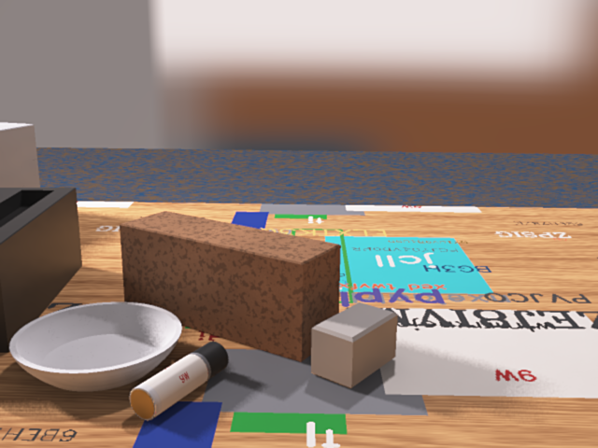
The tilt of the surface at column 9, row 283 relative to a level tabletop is 90°.
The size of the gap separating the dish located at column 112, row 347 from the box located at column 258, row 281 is 1.5 centimeters.
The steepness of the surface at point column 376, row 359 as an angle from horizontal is 90°.
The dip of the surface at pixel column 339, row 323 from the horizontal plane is 0°.
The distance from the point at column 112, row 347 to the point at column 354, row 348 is 12.1 centimeters.
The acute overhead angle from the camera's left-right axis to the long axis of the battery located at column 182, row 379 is 60°.
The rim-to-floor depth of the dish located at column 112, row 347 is 1.3 centimeters.
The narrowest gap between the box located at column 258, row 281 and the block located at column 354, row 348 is 1.1 centimeters.
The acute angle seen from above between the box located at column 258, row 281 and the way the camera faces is 58°.
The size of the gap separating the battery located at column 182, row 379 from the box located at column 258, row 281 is 2.6 centimeters.
